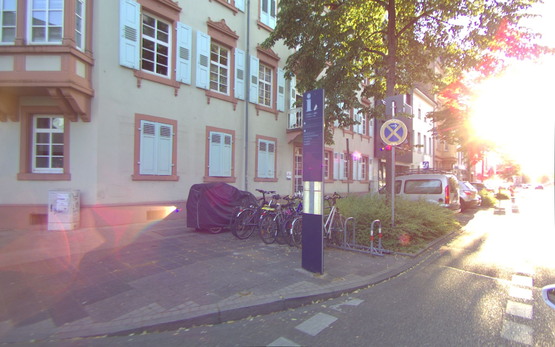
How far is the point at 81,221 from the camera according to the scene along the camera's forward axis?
776 cm

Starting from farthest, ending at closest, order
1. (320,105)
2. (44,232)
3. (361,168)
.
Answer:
(361,168)
(44,232)
(320,105)

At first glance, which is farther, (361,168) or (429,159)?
(429,159)

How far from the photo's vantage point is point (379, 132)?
6.67 m

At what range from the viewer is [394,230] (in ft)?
20.9

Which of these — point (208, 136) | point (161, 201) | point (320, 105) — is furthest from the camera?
point (208, 136)

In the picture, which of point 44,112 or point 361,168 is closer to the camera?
point 44,112

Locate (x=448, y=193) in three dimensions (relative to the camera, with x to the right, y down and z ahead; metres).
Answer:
(6.27, 0.65, 10.59)

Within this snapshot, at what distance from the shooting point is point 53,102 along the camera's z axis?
7844mm

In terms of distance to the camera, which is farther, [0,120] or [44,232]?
[0,120]

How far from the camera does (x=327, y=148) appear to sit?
16.7 m

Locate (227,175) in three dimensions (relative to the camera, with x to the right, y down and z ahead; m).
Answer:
(-2.04, 0.01, 11.15)

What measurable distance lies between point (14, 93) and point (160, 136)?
380cm

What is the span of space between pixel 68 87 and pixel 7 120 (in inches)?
97.6

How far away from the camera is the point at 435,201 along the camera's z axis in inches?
358

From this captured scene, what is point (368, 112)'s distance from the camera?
11.4m

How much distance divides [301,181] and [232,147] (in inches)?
283

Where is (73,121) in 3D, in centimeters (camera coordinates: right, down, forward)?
(-566, -144, 782)

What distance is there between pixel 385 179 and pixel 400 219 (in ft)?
6.12

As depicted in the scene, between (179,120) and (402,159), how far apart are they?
22.3m

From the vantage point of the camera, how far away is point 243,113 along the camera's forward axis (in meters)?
11.8

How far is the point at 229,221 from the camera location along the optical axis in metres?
6.94

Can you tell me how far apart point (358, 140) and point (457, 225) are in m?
11.0
